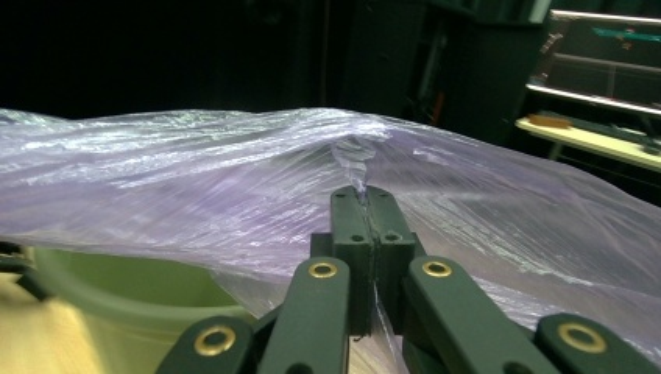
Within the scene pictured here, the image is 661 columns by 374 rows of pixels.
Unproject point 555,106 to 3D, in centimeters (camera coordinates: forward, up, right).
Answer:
(154.9, 37.0, 104.0)

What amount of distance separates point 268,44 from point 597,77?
1.427m

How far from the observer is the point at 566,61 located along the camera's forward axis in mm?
1501

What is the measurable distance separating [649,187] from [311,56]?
1.652 metres

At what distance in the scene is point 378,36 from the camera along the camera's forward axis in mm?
1517

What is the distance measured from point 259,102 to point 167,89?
393mm

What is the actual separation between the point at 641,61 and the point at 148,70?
192.3 centimetres

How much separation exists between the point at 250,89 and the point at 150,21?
1.467 feet

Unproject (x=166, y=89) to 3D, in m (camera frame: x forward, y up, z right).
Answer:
(1.274, 0.368, -0.618)

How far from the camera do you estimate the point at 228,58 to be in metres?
1.368

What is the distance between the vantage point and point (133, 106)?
1.230 m

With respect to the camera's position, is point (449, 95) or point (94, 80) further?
point (449, 95)

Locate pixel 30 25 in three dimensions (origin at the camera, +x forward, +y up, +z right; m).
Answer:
(0.979, 0.468, -0.868)

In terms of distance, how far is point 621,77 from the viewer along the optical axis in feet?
4.636

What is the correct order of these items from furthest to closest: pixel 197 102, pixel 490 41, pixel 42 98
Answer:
pixel 490 41
pixel 197 102
pixel 42 98

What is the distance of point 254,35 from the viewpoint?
1390mm

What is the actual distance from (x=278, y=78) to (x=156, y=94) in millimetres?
518

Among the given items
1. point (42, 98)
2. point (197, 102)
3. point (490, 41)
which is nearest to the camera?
point (42, 98)

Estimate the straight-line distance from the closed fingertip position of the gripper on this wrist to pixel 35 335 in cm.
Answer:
40.7

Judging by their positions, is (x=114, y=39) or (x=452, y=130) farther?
(x=452, y=130)

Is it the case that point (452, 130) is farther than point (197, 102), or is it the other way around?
point (452, 130)

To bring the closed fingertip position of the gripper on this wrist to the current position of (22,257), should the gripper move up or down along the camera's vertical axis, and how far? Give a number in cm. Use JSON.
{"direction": "down", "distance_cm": 7.3}

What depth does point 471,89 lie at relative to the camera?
1.801m

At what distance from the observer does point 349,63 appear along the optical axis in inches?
64.02

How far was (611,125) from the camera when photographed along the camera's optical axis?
1.441 m

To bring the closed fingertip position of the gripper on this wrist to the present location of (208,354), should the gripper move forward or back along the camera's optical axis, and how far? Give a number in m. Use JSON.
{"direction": "back", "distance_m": 0.060}

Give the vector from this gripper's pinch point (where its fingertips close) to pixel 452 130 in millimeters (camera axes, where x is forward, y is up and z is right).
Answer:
(1804, 329, 688)
